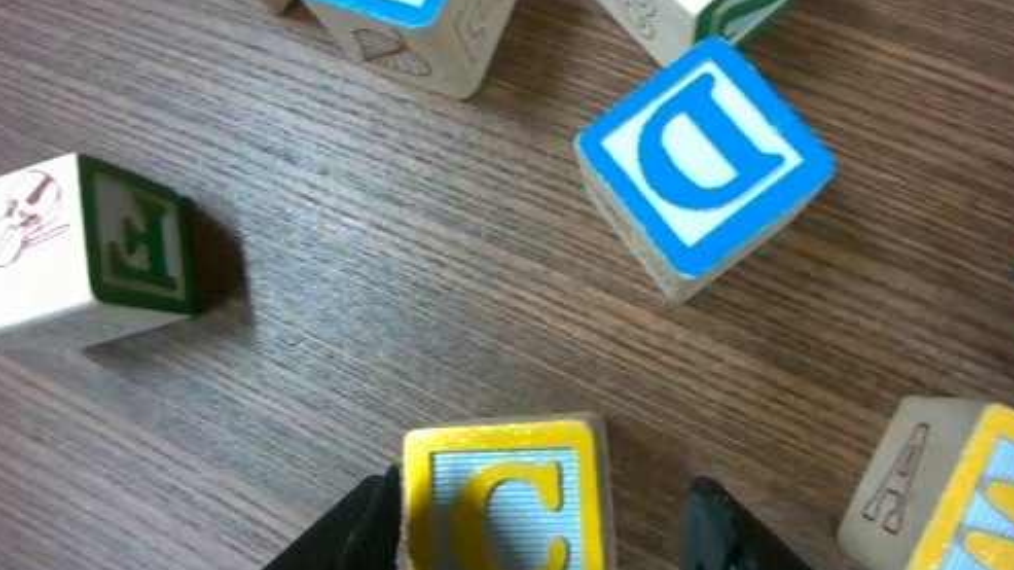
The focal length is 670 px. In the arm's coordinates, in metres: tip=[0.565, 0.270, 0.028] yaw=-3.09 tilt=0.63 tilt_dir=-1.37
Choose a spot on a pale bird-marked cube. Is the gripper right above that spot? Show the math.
Pale bird-marked cube: at (60, 235)
Spot straight below the gripper: (539, 507)
Gap right in the picture: about -0.087 m
Gap up in the picture: about 0.043 m
Picture right, in the arm's axes = (cos(yaw), sin(yaw)) = (cos(-3.09), sin(-3.09)) = (-0.999, -0.052)
Picture up, in the arm's axes = (-sin(yaw), cos(yaw)) = (0.052, -0.999)
Move = gap right * picture right + gap up * picture up = -0.087 * (-0.999, -0.052) + 0.043 * (0.052, -0.999) = (0.089, -0.038) m
Goal = tip + move = (0.565, 0.270) + (0.089, -0.038) = (0.654, 0.232) m
Distance to move = sqrt(0.089^2 + (-0.038)^2) = 0.097 m
Lined up (within 0.02 m)? 0.097 >= 0.02, so no
